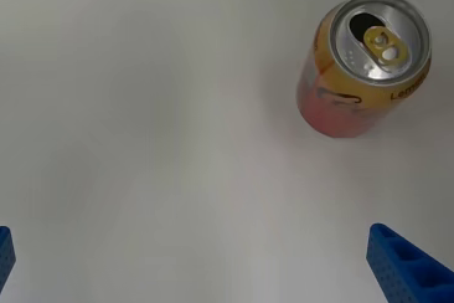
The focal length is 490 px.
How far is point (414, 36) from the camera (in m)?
0.266
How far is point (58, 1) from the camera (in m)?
0.430
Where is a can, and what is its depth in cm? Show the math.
Location: (364, 70)
Edge pixels: (324, 19), (394, 106)
Size in pixels = sqrt((394 - 324)^2 + (106 - 19)^2) = 112 px
Physical size ≈ 6.3 cm
Depth = focal length * physical size / size in pixels = 490 * 6.3 / 112 = 27.6 cm
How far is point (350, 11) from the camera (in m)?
0.273
